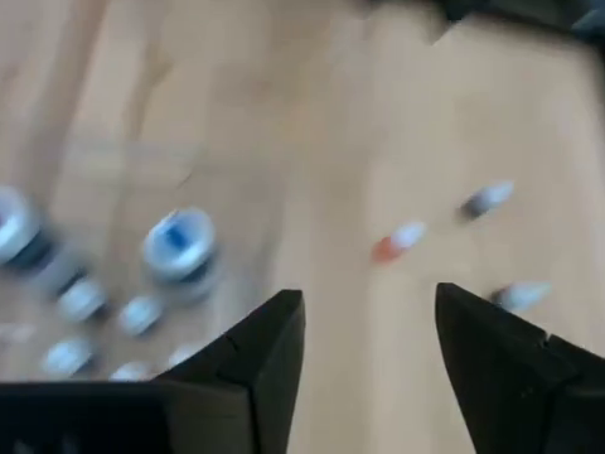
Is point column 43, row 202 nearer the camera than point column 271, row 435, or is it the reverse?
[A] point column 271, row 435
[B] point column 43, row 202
A
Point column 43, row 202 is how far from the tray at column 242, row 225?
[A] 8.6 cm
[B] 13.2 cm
B
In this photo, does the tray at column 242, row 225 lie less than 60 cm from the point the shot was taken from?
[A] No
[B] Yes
B
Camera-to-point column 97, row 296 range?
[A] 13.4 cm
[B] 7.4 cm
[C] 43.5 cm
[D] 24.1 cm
D
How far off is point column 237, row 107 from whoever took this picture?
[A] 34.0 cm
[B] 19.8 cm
A
